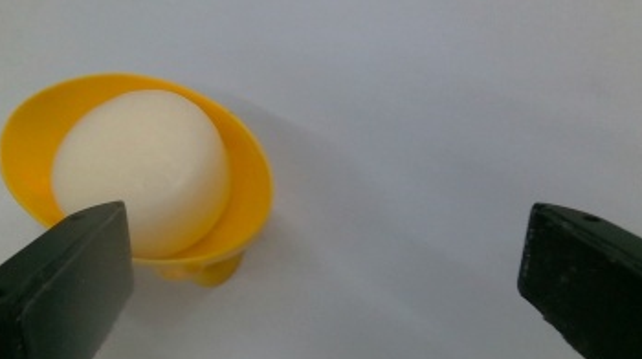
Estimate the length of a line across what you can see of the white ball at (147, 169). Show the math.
Physical span ≈ 6.5 cm
Edge pixels: (77, 125), (218, 213)
Span in the image = √((218 - 77)² + (213 - 125)²) = 166 px
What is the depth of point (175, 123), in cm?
14.6
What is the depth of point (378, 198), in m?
0.20
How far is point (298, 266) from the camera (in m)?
0.18
